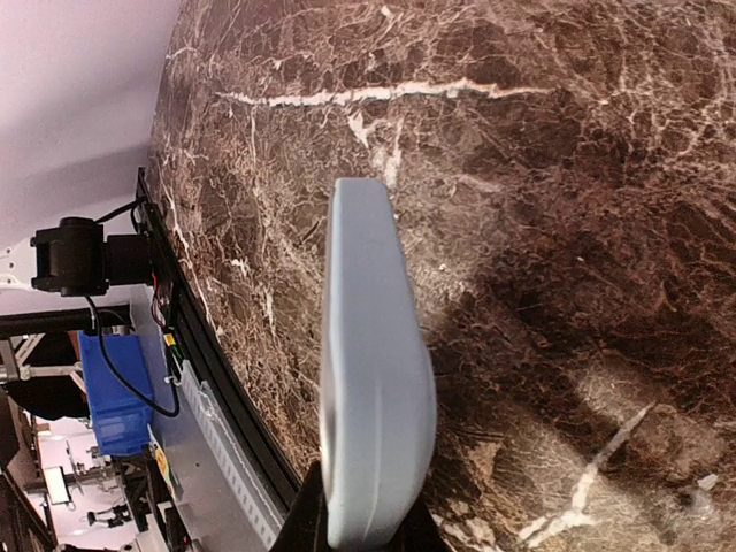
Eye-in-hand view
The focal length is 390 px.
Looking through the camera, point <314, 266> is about 19.7 centimeters away.
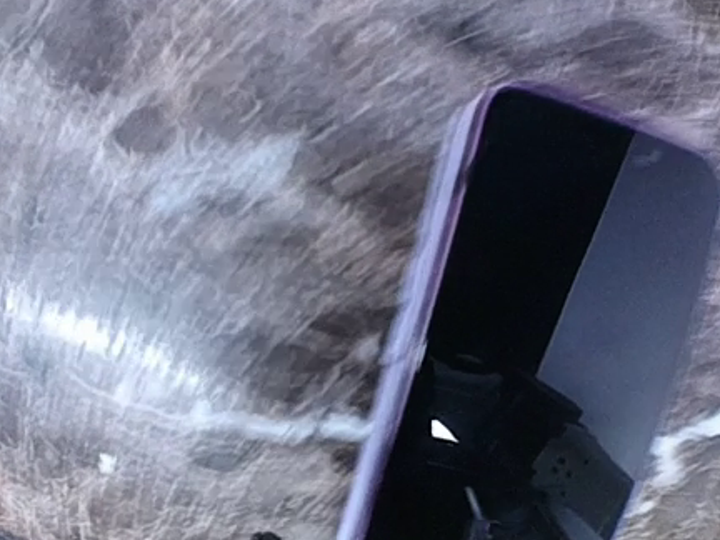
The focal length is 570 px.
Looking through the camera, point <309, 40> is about 13.1 centimeters away.
